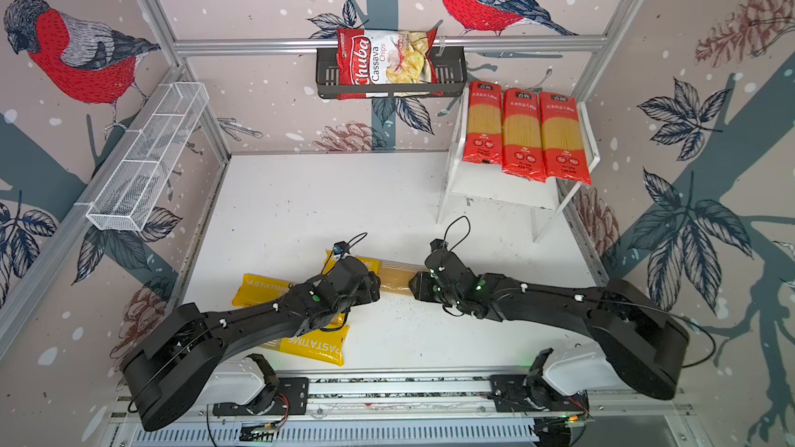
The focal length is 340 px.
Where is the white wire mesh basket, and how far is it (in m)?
(121, 203), 0.707 m
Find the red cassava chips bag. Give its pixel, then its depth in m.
(363, 56), 0.885 m
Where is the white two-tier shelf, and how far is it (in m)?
(546, 199), 0.901 m
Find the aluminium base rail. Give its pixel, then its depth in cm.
(427, 396), 75.6 cm
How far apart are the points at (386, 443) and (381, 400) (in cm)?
7.4
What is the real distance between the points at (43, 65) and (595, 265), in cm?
138.0
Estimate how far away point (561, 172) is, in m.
0.705
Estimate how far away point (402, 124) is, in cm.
120.0
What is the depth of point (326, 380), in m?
0.777
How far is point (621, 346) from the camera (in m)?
0.428
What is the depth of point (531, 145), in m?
0.750
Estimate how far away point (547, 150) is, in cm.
75.8
